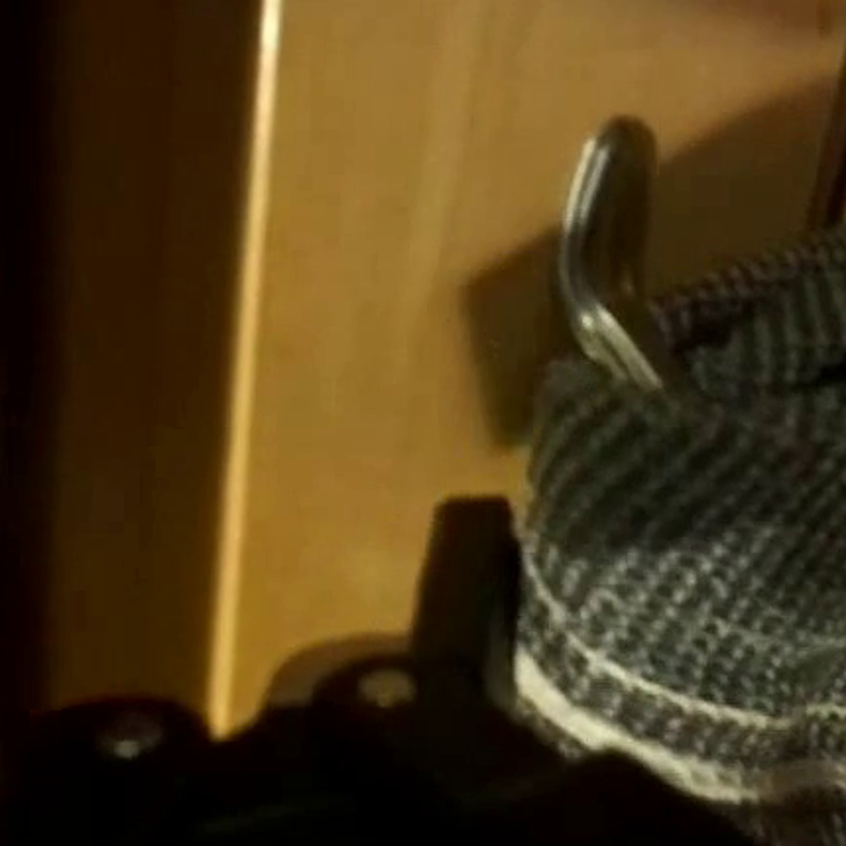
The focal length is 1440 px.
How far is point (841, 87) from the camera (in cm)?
22.9
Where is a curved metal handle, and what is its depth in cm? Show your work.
Pixel: (614, 327)
Edges: (596, 135), (627, 383)
Apparent size = sqrt((627 - 596)^2 + (383 - 135)^2) = 250 px
Real size: about 3.2 cm
Depth = focal length * real size / apparent size = 1440 * 3.2 / 250 = 18.4 cm
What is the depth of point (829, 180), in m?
0.237
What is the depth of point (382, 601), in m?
0.189
